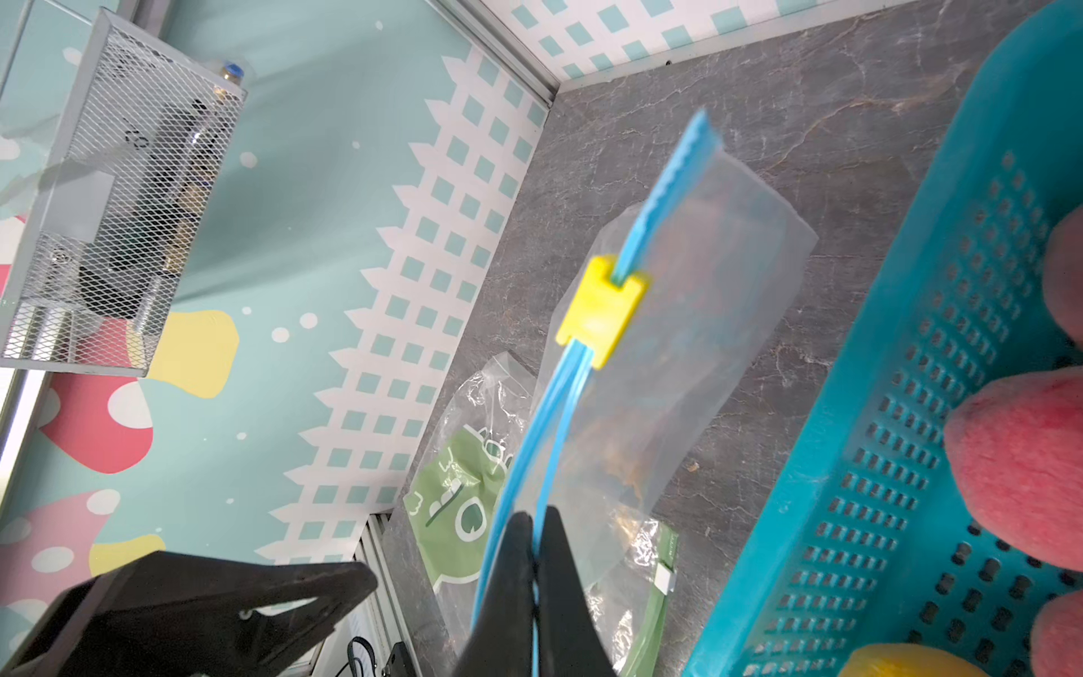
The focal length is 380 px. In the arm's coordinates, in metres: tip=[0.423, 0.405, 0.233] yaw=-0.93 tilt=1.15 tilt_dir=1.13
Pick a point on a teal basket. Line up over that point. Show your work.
Teal basket: at (870, 560)
Spot straight below the gripper: (797, 542)
Gap right in the picture ≈ 0.037 m
Gap up in the picture ≈ -0.007 m
Picture right, in the arm's axes = (cos(yaw), sin(yaw)) = (cos(-0.93), sin(-0.93)) = (0.598, -0.802)
Picture up, in the arm's axes = (-sin(yaw), cos(yaw)) = (0.802, 0.598)
Move = gap right * picture right + gap up * picture up = 0.037 * (0.598, -0.802) + (-0.007) * (0.802, 0.598) = (0.017, -0.034) m
Target = tip + move = (0.423, 0.405) + (0.017, -0.034) = (0.440, 0.371) m
Distance to move = sqrt(0.017^2 + (-0.034)^2) = 0.038 m
Lined up to begin with (within 0.02 m)? 0.038 >= 0.02, so no
